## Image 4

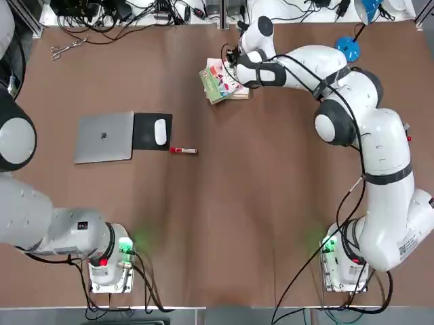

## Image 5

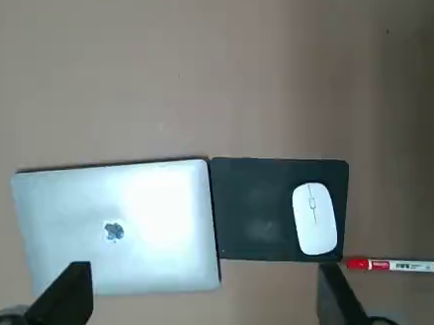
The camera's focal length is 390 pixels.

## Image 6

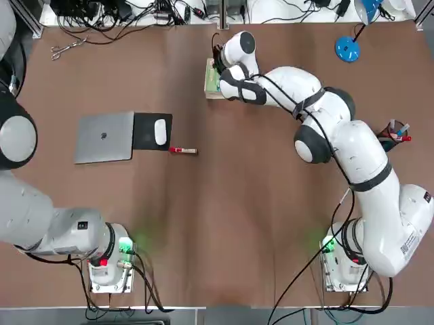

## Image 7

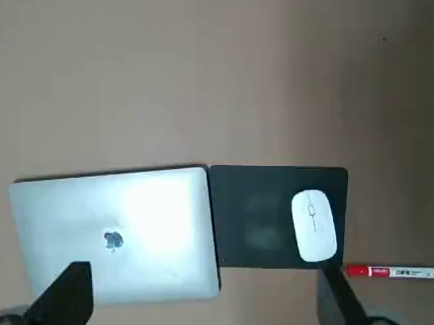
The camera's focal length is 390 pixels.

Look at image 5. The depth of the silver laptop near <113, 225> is 23.9 inches.
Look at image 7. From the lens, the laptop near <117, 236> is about 23.8 inches away.
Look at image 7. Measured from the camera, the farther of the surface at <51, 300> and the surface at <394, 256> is the surface at <394, 256>.
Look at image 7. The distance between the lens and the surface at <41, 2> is 21.5 inches.
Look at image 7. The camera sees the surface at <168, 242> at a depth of 23.7 inches.
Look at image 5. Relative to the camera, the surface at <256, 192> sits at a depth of 23.0 inches.
